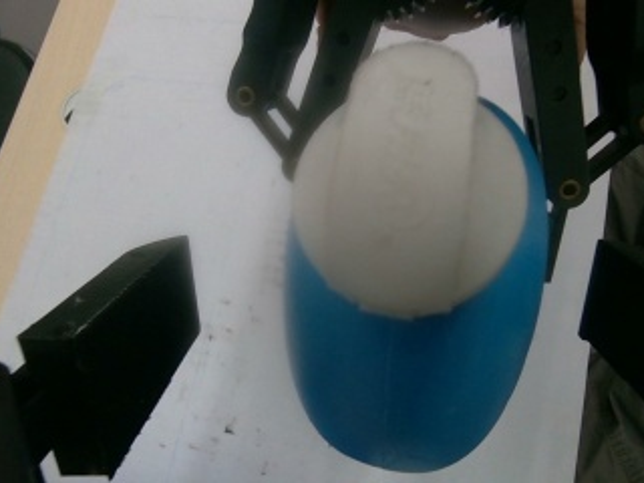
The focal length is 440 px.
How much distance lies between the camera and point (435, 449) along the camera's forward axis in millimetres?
86

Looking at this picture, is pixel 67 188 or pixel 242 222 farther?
pixel 67 188

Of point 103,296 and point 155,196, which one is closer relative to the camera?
point 103,296

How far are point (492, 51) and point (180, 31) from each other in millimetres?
309

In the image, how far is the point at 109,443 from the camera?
0.081 m

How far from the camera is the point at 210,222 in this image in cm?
39.7

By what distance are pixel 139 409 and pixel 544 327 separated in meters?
0.315

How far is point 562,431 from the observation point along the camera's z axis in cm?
30.6

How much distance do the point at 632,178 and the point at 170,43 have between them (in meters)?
0.512

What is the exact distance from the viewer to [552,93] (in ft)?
0.283

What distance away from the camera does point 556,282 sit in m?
0.331

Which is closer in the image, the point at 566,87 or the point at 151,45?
the point at 566,87

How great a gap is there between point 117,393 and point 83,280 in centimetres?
37.2

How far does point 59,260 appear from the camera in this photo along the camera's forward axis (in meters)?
0.419

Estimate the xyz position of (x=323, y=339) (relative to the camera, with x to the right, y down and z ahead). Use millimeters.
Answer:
(0, 15, 68)

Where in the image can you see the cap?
[411, 190]

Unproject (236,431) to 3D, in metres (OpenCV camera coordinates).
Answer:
(-0.068, 0.152, 0.351)

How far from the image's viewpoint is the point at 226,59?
1.424 feet
